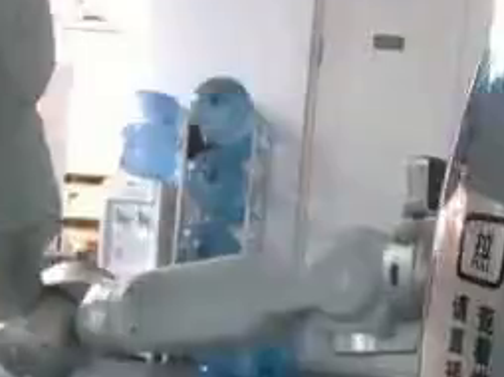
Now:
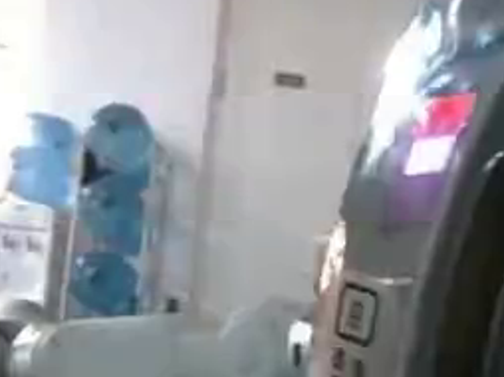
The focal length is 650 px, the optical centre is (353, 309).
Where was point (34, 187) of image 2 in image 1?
[143, 163]
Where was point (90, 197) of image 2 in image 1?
[195, 170]
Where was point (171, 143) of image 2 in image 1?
[272, 114]
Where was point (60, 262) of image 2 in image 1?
[168, 235]
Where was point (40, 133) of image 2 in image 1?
[148, 110]
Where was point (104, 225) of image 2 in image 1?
[208, 197]
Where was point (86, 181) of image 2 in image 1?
[191, 155]
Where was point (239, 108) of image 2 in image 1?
[337, 75]
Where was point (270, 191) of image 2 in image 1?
[370, 159]
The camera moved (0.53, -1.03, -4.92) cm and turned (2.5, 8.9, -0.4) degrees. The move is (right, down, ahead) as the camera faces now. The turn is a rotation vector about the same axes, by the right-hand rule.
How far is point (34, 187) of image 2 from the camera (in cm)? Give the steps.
In image 1: (143, 163)
Lens distortion: small
Without the rotation = (143, 163) rotated by (-2.5, -8.9, 0.4) degrees = (28, 182)
Parallax in x = 28 - 34 = -6 px, too small to triangulate
Estimated depth: about 305.3 cm
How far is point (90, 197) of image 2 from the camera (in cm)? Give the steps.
In image 1: (195, 170)
Lens distortion: small
Without the rotation = (195, 170) rotated by (-2.5, -8.9, 0.4) degrees = (86, 192)
Parallax in y = 192 - 197 = -5 px, too small to triangulate
Estimated depth: about 299.5 cm
